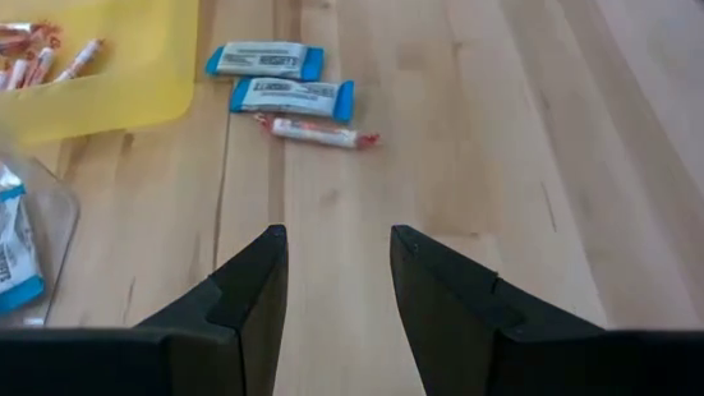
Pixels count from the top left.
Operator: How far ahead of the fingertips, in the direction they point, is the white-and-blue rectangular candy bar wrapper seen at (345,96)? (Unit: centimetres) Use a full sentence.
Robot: The approach-axis offset between the TCP and the white-and-blue rectangular candy bar wrapper seen at (345,96) is 20.8cm.
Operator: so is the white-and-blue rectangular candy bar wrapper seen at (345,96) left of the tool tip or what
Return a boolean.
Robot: False
